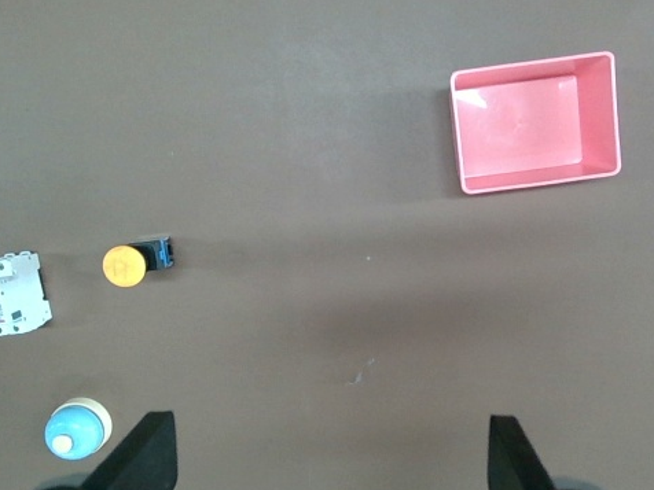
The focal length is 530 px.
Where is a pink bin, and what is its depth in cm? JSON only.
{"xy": [536, 122], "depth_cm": 53.7}
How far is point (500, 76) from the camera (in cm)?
50.0
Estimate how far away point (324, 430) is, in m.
0.59
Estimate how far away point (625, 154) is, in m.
0.54
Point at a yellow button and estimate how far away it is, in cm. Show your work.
Position in the image: (124, 261)
Opposite edges: (103, 266), (146, 266)
Size in pixels = 146 - 103 = 43 px
True size ≈ 4.0 cm
Depth = focal length × true size / size in pixels = 530 × 4.0 / 43 = 49.3 cm
